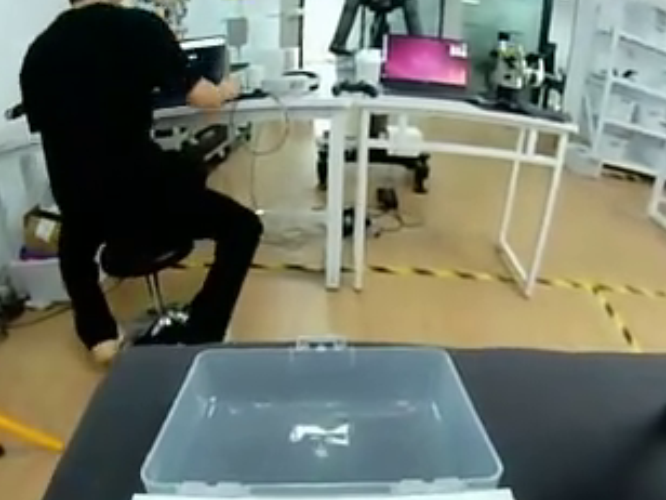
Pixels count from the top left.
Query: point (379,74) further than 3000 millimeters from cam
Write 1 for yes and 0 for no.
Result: 0
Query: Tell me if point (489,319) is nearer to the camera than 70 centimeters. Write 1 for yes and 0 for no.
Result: 0
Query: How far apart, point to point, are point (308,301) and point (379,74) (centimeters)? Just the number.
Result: 97.8
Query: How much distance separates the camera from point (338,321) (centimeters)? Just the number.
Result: 162.3
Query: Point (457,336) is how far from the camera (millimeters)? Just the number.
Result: 1538
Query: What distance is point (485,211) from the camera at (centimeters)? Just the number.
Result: 262.1
